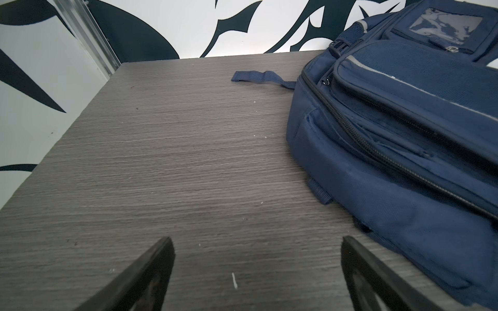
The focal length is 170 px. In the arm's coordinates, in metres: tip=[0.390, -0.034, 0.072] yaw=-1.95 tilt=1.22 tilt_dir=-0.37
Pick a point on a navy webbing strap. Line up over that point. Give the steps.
Navy webbing strap: pixel (253, 76)
Going straight down, the gripper lands at: (255, 271)
Error right in the picture ≈ 0.001 m
Error up in the picture ≈ 0.281 m
Picture right, in the arm's axes = (cos(yaw), sin(yaw)) = (cos(-1.95), sin(-1.95)) = (-0.370, -0.929)
Picture up, in the arm's axes = (-sin(yaw), cos(yaw)) = (0.929, -0.370)
Move = error right * picture right + error up * picture up = 0.001 * (-0.370, -0.929) + 0.281 * (0.929, -0.370) = (0.261, -0.105) m
New position = tip + move = (0.390, -0.034) + (0.261, -0.105) = (0.651, -0.139) m
Length of the move = sqrt(0.261^2 + (-0.105)^2) = 0.281 m
Lined up to begin with (within 0.02 m)? 0.281 >= 0.02, so no
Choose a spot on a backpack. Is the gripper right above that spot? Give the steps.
Backpack: pixel (393, 122)
Going straight down, the gripper lands at: (255, 271)
Error right in the picture ≈ 0.128 m
Error up in the picture ≈ 0.095 m
Picture right, in the arm's axes = (cos(yaw), sin(yaw)) = (cos(-1.95), sin(-1.95)) = (-0.370, -0.929)
Picture up, in the arm's axes = (-sin(yaw), cos(yaw)) = (0.929, -0.370)
Move = error right * picture right + error up * picture up = 0.128 * (-0.370, -0.929) + 0.095 * (0.929, -0.370) = (0.041, -0.154) m
New position = tip + move = (0.390, -0.034) + (0.041, -0.154) = (0.431, -0.188) m
Length of the move = sqrt(0.041^2 + (-0.154)^2) = 0.159 m
Lined up (within 0.02 m)? 0.159 >= 0.02, so no
